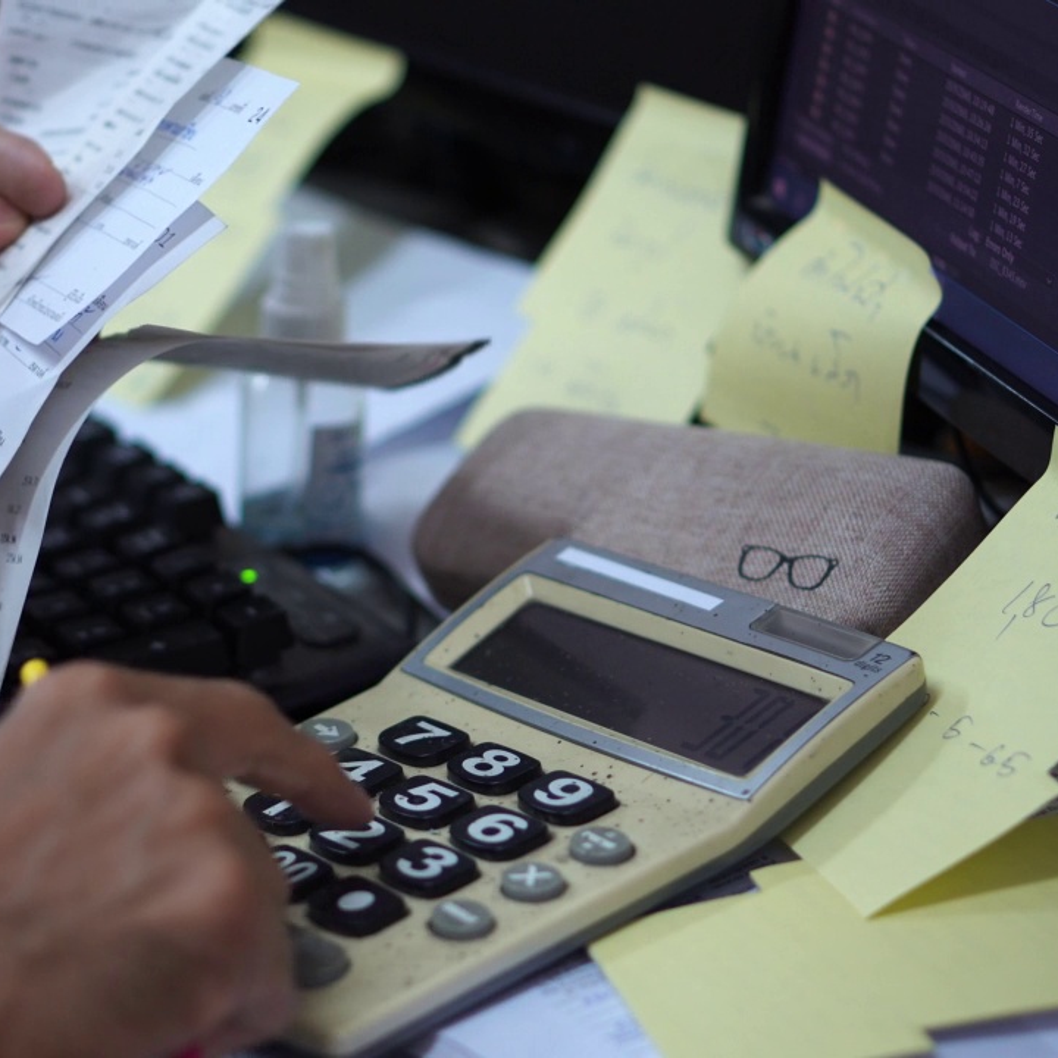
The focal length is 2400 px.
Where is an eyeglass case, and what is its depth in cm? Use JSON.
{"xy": [704, 510], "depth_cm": 62.9}
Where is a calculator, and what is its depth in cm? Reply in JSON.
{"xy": [560, 778], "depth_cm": 54.3}
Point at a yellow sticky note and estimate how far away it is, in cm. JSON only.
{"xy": [1013, 673], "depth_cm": 53.9}
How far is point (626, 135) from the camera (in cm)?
83.7
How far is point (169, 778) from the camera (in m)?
0.497
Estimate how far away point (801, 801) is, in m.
0.537
